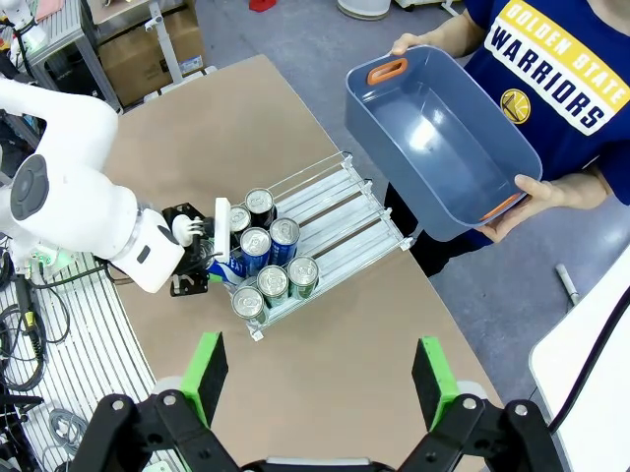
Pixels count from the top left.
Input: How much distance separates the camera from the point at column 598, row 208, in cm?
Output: 188.7 centimetres.
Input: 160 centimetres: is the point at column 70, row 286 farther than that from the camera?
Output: No.
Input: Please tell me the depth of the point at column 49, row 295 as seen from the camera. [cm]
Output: 78.2 centimetres.
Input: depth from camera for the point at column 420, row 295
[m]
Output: 0.721 metres.
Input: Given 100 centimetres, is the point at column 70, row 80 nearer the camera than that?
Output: No.
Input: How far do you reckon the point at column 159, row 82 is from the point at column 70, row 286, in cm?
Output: 153.2 centimetres.
